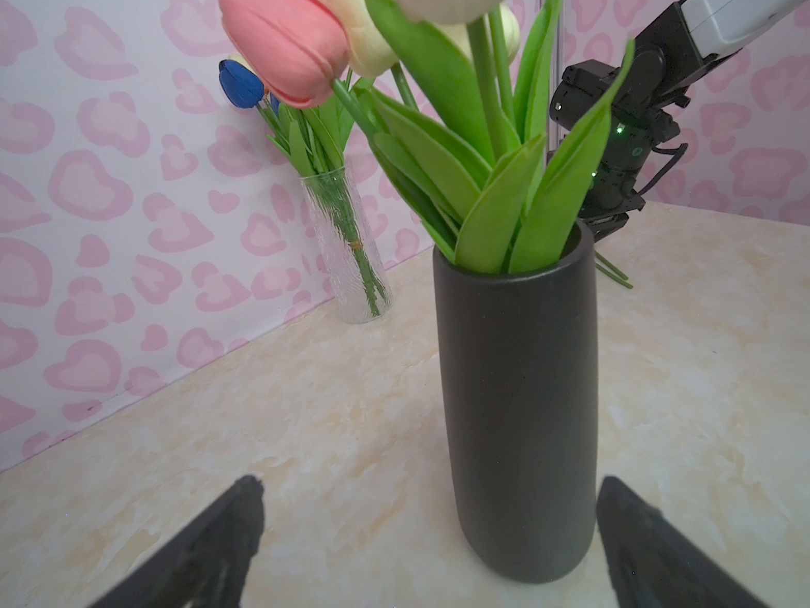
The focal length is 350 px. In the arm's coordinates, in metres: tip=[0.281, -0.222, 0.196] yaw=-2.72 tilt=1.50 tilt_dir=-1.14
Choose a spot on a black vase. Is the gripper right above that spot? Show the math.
Black vase: pixel (516, 324)
Where the gripper would land: below the image
Error right in the image ≈ 0.039 m
Error up in the image ≈ 0.055 m
Image right, in the arm's axes = (cos(yaw), sin(yaw)) = (cos(-2.72), sin(-2.72)) = (-0.912, -0.409)
Image up, in the arm's axes = (-sin(yaw), cos(yaw)) = (0.409, -0.912)
Move = error right × image right + error up × image up = 0.039 × (-0.912, -0.409) + 0.055 × (0.409, -0.912) = (-0.013, -0.066) m
Goal = tip + move = (0.281, -0.222) + (-0.013, -0.066) = (0.268, -0.288) m
Distance to move = √((-0.013)² + (-0.066)²) = 0.067 m
Lined up (within 0.02 m)? 0.067 ≥ 0.02, so no
